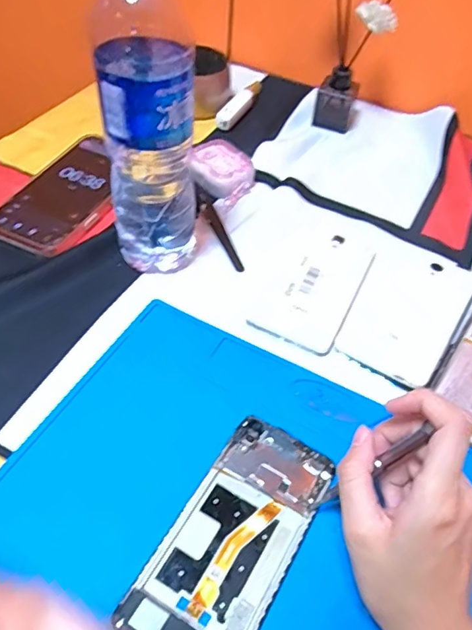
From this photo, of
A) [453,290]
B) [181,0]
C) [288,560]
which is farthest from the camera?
[181,0]

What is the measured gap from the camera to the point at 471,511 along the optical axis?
232mm

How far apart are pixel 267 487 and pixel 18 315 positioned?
23.4 centimetres

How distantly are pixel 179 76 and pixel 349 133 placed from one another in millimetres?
343

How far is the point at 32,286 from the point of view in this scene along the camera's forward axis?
16.29 inches

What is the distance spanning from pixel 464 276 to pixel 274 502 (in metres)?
0.28

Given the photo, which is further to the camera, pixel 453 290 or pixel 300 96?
pixel 300 96

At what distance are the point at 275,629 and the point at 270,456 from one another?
9.9cm

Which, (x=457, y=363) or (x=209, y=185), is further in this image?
(x=209, y=185)

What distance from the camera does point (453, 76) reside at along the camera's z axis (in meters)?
0.67

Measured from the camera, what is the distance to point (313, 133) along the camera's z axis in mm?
611

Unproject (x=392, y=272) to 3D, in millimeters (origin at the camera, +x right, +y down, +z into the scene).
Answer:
(139, -38, 450)

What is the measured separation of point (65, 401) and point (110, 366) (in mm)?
40

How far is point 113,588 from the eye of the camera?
0.899ft

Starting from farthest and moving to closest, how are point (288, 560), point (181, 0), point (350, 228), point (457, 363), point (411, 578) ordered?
point (181, 0), point (350, 228), point (457, 363), point (288, 560), point (411, 578)

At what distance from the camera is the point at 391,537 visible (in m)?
0.24

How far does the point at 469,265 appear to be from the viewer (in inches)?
18.50

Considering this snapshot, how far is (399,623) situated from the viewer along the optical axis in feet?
0.80

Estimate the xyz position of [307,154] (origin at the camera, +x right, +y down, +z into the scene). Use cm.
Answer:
(8.2, -18.1, 58.5)

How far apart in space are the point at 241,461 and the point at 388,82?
56.9cm

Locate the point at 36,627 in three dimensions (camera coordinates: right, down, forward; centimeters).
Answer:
(-5.4, 8.4, 13.2)

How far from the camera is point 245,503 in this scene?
0.31 meters

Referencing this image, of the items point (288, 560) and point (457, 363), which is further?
point (457, 363)
